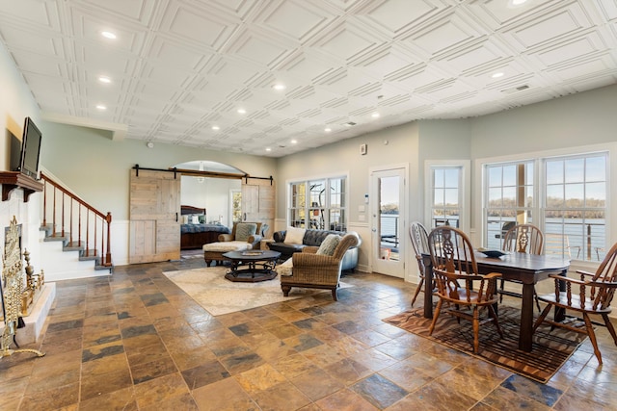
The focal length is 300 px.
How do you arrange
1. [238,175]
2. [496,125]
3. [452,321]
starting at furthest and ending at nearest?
[238,175] → [496,125] → [452,321]

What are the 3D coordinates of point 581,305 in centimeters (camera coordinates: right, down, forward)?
(237, 87, 261)

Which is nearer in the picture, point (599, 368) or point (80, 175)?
point (599, 368)

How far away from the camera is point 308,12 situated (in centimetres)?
245

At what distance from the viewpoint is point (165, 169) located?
7246 millimetres

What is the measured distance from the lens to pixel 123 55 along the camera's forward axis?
315 centimetres

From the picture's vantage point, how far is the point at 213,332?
311cm

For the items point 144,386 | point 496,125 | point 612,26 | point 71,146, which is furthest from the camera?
point 71,146

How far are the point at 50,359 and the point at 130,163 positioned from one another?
523 cm

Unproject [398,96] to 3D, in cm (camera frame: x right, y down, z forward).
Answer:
(128, -154, 427)

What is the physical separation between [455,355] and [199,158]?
708cm

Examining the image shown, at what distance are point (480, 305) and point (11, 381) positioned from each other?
152 inches

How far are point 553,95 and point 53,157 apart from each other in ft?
28.5

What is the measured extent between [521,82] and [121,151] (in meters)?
7.47

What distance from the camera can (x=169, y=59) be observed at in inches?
127

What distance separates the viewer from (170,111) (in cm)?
496

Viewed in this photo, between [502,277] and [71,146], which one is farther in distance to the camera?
[71,146]

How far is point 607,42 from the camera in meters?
2.83

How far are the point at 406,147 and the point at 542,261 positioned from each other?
3.00 metres

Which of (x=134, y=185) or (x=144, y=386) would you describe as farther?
(x=134, y=185)

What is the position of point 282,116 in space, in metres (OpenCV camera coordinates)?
(-0.44, -1.54, 5.24)

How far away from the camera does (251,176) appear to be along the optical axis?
28.5ft

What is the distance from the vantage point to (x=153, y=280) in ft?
17.3
